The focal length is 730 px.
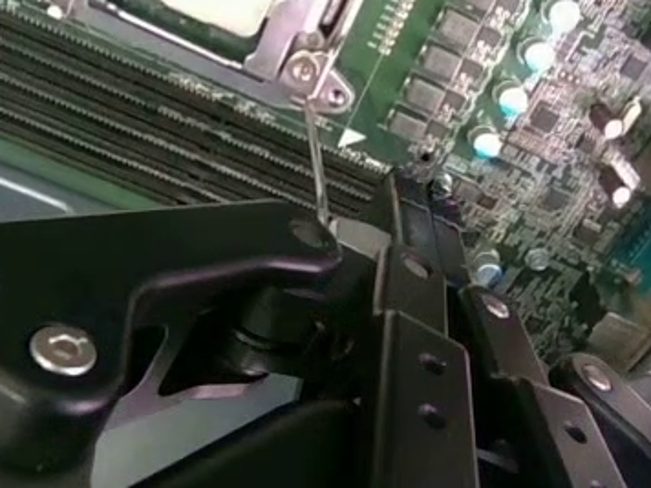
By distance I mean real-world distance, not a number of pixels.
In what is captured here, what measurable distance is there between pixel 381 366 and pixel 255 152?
0.143 meters

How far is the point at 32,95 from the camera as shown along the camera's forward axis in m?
0.215

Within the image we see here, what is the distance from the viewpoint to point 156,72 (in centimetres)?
21.1

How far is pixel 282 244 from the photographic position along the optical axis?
0.348 ft

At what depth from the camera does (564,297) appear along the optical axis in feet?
0.796

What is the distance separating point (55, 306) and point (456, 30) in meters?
0.148

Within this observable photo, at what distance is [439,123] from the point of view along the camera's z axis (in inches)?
8.43

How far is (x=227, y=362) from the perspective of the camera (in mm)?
108

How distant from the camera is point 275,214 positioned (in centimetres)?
11.2

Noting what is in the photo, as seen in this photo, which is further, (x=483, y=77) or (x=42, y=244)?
(x=483, y=77)

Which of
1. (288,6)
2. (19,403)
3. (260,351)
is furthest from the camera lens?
(288,6)

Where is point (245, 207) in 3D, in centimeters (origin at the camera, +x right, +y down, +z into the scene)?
(-1.2, -0.5, 11.1)

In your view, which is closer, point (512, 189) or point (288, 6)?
point (288, 6)

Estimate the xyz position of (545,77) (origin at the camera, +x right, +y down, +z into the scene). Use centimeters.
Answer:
(6.3, -4.8, 20.7)

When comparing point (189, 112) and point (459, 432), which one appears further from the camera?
point (189, 112)

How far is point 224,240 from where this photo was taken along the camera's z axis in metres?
0.101

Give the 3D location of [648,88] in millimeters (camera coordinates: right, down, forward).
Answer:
(93, -45, 207)

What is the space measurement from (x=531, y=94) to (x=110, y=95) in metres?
0.122

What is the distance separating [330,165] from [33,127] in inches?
3.51

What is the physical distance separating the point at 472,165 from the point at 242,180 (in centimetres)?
7.1

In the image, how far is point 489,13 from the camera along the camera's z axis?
0.198 metres

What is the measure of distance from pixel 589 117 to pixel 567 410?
13.7 cm

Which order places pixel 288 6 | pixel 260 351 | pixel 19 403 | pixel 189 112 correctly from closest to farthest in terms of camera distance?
pixel 19 403, pixel 260 351, pixel 288 6, pixel 189 112
